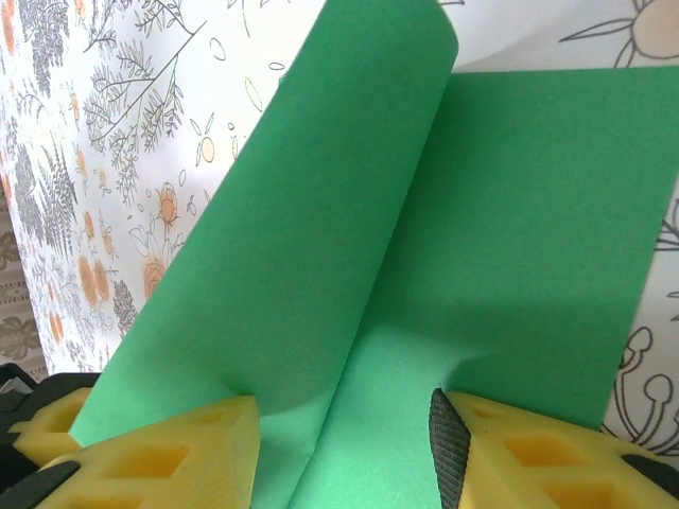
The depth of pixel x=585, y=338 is 7 centimetres.
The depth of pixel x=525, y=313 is 8 centimetres.
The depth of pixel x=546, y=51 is 7 centimetres.
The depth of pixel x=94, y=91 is 23 centimetres.
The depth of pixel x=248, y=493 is 8 centimetres.
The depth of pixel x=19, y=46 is 34 centimetres.
